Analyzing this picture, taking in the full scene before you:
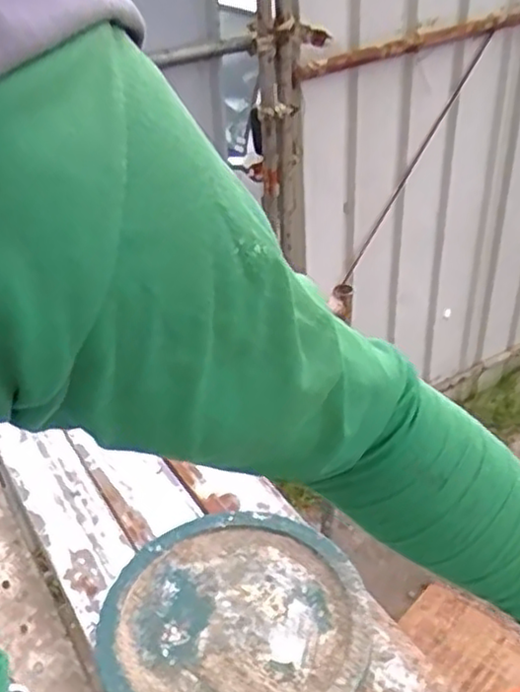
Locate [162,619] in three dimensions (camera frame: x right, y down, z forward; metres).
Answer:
(-0.111, 0.310, 0.750)

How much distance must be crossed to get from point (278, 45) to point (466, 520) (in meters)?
2.092

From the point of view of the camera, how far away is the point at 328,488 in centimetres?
42.2

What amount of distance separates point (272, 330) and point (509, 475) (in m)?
0.206

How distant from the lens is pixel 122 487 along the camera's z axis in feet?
3.049

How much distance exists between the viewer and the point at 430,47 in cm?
262.4

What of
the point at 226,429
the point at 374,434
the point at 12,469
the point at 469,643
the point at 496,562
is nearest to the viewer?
the point at 226,429

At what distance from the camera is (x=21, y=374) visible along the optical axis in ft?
0.620

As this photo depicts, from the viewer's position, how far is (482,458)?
39.6 cm

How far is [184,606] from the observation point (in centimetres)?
76.4

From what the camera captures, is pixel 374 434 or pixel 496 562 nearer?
pixel 374 434

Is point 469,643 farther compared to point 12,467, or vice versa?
point 469,643

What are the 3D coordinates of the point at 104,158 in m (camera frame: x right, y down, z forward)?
(-0.041, -0.048, 0.185)

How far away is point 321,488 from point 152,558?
45.3cm

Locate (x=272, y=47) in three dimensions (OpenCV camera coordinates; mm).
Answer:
(38, -904, 2216)

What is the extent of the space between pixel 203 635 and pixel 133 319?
2.023 feet

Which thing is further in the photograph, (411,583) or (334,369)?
(411,583)

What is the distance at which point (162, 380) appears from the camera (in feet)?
0.794

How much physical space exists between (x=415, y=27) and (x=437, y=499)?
262.6cm

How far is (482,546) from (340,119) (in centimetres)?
243.9

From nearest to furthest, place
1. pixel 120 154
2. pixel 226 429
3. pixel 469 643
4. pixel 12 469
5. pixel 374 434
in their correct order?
pixel 120 154
pixel 226 429
pixel 374 434
pixel 12 469
pixel 469 643

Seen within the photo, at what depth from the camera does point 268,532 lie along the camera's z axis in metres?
0.832

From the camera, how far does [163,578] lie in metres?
0.792
